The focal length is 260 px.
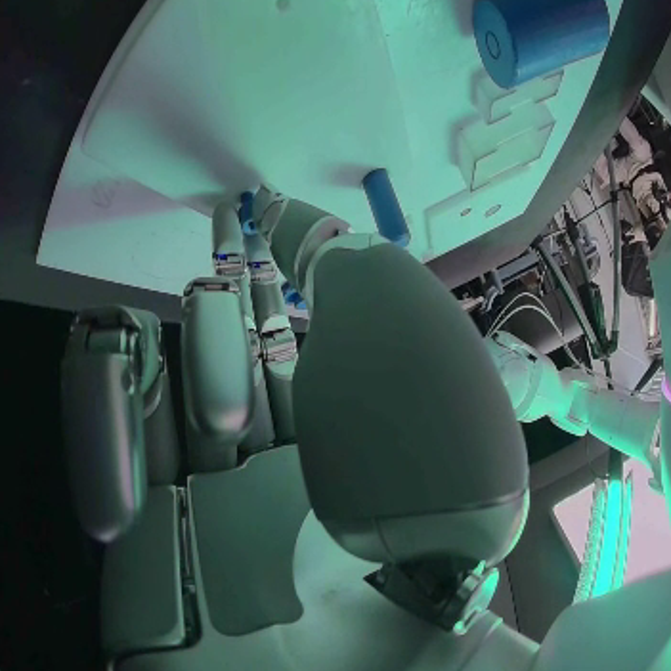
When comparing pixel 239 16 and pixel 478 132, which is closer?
pixel 239 16

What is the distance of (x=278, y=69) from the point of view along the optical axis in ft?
0.23

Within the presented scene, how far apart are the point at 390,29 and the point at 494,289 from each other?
5.004ft

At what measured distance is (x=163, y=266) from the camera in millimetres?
171

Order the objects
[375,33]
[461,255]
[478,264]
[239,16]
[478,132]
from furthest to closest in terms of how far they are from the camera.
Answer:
[478,264], [461,255], [478,132], [375,33], [239,16]

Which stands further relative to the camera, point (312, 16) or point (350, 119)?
point (350, 119)

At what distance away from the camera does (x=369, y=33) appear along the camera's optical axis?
0.223ft

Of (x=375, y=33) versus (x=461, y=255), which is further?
(x=461, y=255)

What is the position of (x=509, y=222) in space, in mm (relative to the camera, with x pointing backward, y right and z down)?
(-346, 283, -135)

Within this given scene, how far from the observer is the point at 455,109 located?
118mm

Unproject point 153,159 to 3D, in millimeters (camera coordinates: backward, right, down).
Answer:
(-79, -75, -56)

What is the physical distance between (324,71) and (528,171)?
247 mm

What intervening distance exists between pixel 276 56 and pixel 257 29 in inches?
0.47

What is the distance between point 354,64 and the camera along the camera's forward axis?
0.08 metres

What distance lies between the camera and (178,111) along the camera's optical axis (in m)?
0.07

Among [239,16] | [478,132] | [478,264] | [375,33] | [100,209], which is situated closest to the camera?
[239,16]

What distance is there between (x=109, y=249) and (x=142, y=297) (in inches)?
3.16

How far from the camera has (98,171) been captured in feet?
0.26

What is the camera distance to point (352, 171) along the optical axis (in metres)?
0.13

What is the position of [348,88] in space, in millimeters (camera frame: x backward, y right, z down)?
(-88, 7, -82)

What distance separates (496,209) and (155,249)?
34.2 cm

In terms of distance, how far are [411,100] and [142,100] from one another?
4.83 inches

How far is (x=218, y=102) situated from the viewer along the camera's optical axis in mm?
72
